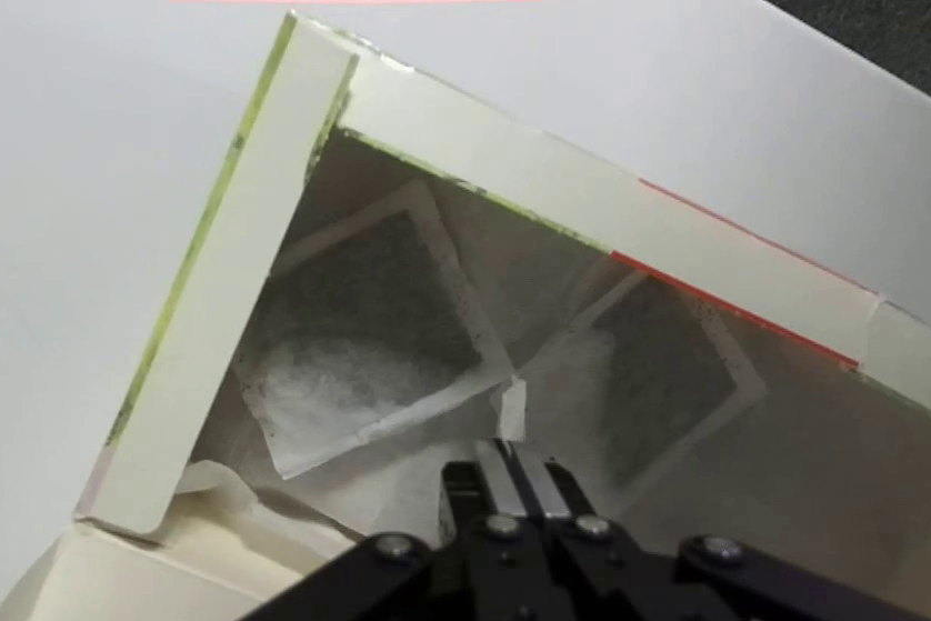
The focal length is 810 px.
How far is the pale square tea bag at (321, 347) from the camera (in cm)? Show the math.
True size ≈ 7.6 cm
Edge pixels: (242, 386), (465, 279)
Apparent size = √((465 − 242)² + (386 − 279)²) = 247 px
Distance from the camera = focal length × true size / apparent size = 810 × 7.6 / 247 = 24.9 cm
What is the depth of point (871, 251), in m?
0.328
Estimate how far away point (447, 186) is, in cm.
23.6
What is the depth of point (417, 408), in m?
0.252
